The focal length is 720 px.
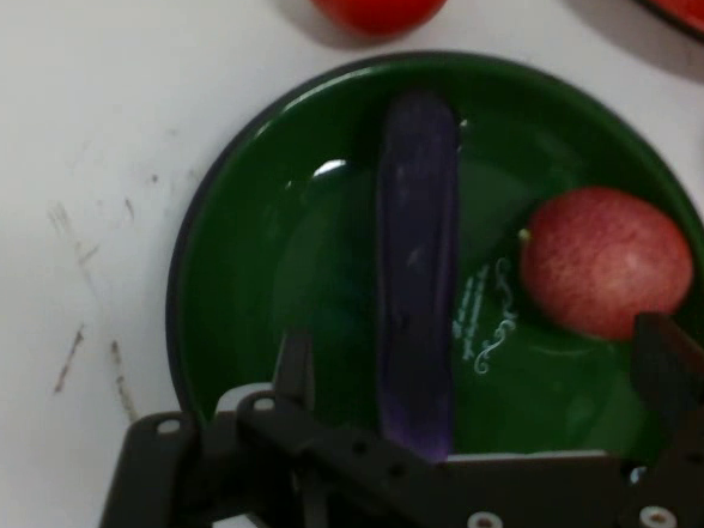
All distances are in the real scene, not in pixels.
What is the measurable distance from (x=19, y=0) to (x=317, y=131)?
0.163 meters

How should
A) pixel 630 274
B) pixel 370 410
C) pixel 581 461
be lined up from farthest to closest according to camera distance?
1. pixel 370 410
2. pixel 630 274
3. pixel 581 461

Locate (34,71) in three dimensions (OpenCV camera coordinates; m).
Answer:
(-0.149, -0.090, 0.341)

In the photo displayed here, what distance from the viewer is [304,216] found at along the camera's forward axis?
325 millimetres

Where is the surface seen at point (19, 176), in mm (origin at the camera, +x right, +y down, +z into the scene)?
(-150, -39, 329)

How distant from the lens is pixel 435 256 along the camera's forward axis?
279 mm

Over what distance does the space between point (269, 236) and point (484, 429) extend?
4.90 inches

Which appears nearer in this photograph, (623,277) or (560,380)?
(623,277)

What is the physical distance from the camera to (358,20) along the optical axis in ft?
1.031

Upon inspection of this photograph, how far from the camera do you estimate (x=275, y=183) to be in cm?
31.9

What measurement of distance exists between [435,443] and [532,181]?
13.0 cm

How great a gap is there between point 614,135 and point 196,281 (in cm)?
18.5

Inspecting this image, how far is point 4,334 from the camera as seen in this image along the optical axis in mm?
313

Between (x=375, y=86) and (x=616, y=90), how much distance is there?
12.4cm

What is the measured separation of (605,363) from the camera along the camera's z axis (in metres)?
0.318

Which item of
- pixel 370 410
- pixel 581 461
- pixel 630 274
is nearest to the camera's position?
pixel 581 461

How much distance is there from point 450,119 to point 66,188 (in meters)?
0.174

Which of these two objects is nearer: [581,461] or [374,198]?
[581,461]

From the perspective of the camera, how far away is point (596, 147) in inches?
12.37

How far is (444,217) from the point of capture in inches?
11.15

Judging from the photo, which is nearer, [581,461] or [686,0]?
[581,461]

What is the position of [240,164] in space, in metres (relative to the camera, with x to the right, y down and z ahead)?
(-0.047, -0.042, 0.302)

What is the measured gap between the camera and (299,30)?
13.88 inches
